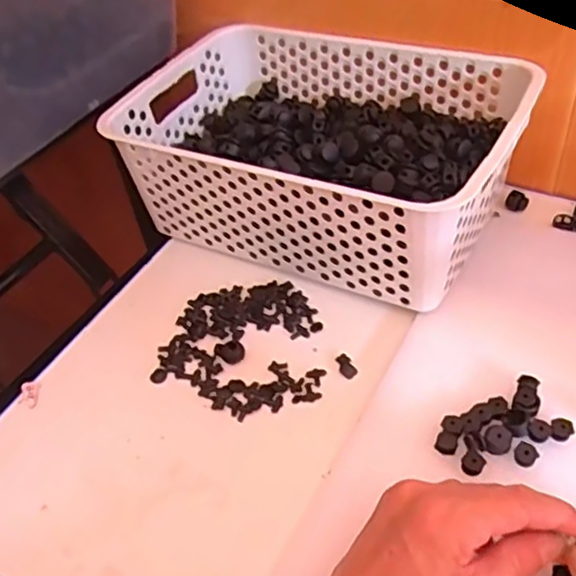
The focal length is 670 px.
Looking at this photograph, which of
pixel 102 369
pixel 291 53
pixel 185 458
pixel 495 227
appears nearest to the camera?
pixel 185 458

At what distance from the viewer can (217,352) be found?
0.50 metres

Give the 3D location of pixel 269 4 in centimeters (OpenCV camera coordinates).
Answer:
(-1.9, -29.5, 70.3)

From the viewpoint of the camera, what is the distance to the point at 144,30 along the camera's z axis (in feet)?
2.02

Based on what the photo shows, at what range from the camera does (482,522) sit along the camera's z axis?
12.12 inches

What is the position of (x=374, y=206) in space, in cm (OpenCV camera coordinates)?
(5.7, -5.4, 43.9)

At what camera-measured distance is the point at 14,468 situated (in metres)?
0.46

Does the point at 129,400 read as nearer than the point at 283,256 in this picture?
Yes

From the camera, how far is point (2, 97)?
0.48 metres

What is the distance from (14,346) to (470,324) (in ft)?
1.50

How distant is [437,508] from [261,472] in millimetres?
153

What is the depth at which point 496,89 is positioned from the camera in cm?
55.2

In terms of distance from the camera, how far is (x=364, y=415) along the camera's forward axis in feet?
1.48

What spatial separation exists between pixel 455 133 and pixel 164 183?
0.794 feet

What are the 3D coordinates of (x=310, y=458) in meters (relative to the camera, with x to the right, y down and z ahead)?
(0.015, 0.112, 0.434)

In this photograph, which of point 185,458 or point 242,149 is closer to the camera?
point 185,458

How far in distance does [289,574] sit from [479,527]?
0.417ft

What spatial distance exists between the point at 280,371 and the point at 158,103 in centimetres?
27.0

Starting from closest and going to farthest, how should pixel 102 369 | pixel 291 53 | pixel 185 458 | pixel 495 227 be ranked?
pixel 185 458, pixel 102 369, pixel 495 227, pixel 291 53

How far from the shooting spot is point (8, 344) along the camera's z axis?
675 millimetres

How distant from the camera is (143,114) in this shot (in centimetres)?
57.9

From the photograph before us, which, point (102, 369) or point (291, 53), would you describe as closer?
point (102, 369)

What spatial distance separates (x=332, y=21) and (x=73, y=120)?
1.065 feet
